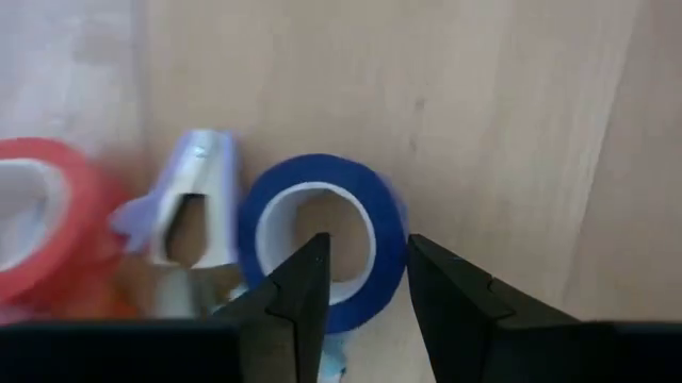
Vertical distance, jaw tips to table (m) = 0.04
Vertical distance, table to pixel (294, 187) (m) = 0.03
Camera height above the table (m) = 0.15
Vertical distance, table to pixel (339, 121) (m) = 0.00
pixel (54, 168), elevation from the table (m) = 0.04
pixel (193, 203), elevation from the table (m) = 0.02
